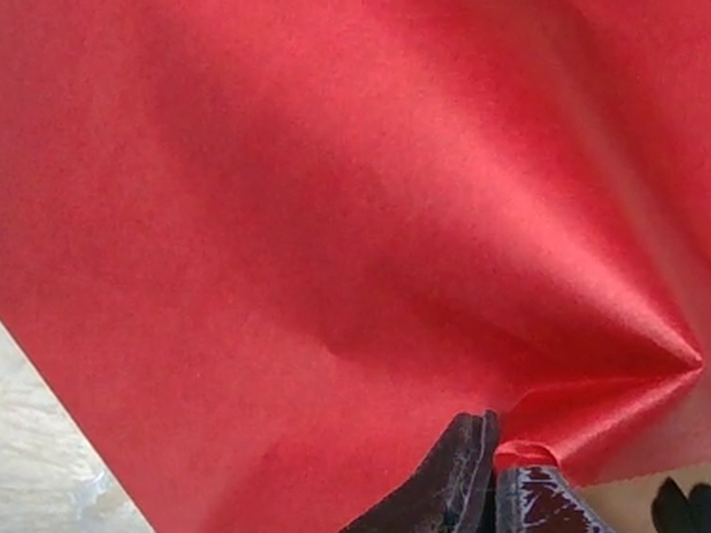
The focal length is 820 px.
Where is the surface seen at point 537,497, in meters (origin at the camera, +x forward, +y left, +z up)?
(0.096, -0.022, -0.028)

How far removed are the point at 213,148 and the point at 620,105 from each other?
0.11 meters

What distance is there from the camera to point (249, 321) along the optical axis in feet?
0.77

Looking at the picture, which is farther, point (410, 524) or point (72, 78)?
point (72, 78)

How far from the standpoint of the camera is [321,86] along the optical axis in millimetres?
220

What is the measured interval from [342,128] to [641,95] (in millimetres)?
76

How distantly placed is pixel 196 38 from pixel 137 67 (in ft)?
0.07

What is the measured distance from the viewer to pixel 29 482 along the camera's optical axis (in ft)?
1.21

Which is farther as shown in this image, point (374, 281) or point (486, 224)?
point (374, 281)

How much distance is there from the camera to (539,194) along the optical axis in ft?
0.62

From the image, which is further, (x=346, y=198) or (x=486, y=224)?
(x=346, y=198)

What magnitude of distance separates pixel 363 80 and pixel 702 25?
0.281ft

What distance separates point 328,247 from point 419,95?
1.81 inches

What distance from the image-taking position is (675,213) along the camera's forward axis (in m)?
0.19

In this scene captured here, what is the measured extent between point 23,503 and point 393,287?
0.23m

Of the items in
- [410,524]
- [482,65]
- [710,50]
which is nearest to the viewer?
[410,524]

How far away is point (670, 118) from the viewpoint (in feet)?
0.61

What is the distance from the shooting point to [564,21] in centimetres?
19.9

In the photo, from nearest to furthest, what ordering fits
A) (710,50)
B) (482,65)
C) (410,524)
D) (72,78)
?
(410,524)
(710,50)
(482,65)
(72,78)

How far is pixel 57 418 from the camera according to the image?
36.5 centimetres

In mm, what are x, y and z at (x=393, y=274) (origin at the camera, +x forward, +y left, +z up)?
(211, -10, -2)

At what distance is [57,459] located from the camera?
364 mm

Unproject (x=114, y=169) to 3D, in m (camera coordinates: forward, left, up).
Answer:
(0.255, 0.066, 0.027)
